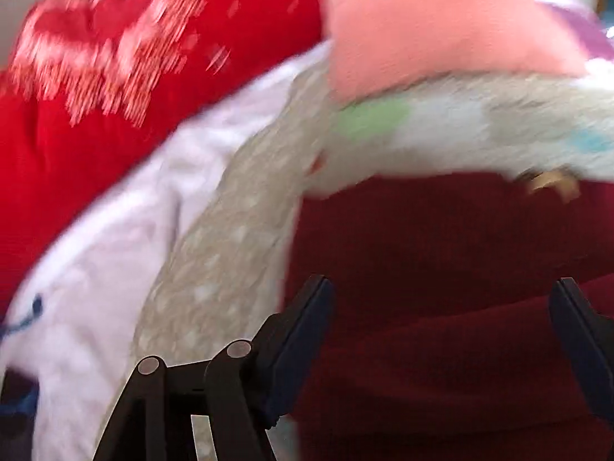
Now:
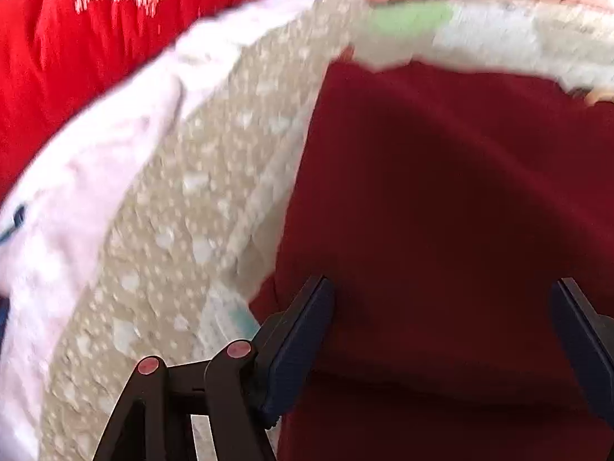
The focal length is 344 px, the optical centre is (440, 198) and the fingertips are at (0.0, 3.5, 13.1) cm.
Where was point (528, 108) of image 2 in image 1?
[478, 205]
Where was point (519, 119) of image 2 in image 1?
[466, 222]
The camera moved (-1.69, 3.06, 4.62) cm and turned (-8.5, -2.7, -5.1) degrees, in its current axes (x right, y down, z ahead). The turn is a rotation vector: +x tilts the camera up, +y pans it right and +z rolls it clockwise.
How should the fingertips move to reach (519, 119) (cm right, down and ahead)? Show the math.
Same point in image 1: (466, 222)
Lens distortion: small
With the camera's turn undone = (466, 222) rotated by (8.5, 2.7, 5.1) degrees = (482, 174)
Shift in y = 174 - 119 = 55 px
Pixels from centre = 174 - 198 = -24 px
Depth = (focal length * move down - pixels from centre * move ahead) / shift = (344 * 3.06 - (-24) * 4.62) / 55 = (1052.64 - (-110.88)) / 55 = 1163.52 / 55 = 21.2 cm
Right of the camera ~ 5.0 cm
Down from the camera ~ -5.0 cm
From the fingertips = (right, down, depth) - fingertips = (5.0, -5.0, 21.2) - (0.0, 3.5, 13.1) = (5.0, -8.5, 8.1) cm
Would closing now pinch that exact spot? no
